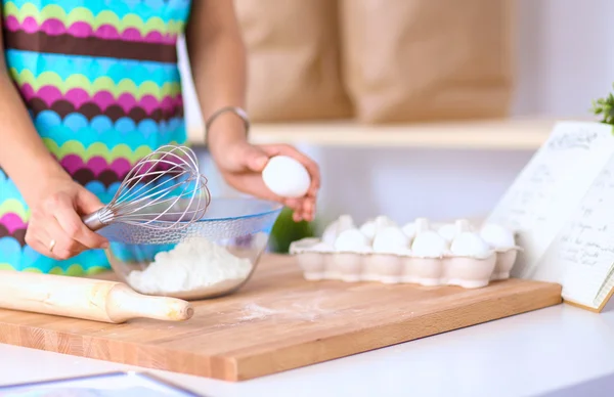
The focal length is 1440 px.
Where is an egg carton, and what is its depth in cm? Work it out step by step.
Location: (402, 265)
Opposite edges: (290, 253), (511, 269)
Size in pixels = sqrt((511 - 290)^2 + (269 - 253)^2) = 222 px
True size ≈ 26.6 cm
Depth = focal length * true size / size in pixels = 1440 * 26.6 / 222 = 172.5 cm
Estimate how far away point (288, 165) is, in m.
1.717
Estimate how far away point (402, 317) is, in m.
1.541
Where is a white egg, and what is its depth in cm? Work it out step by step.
Location: (287, 177)
Opposite edges: (266, 166), (308, 189)
Size in pixels = sqrt((308 - 266)^2 + (189 - 166)^2) = 48 px
True size ≈ 5.7 cm
Depth = focal length * true size / size in pixels = 1440 * 5.7 / 48 = 171.0 cm
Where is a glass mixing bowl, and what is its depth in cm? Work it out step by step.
Location: (195, 250)
Opposite edges: (114, 270), (269, 233)
Size in pixels = sqrt((269 - 114)^2 + (270 - 233)^2) = 159 px
True size ≈ 18.6 cm
Depth = focal length * true size / size in pixels = 1440 * 18.6 / 159 = 168.5 cm
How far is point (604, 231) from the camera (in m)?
1.685
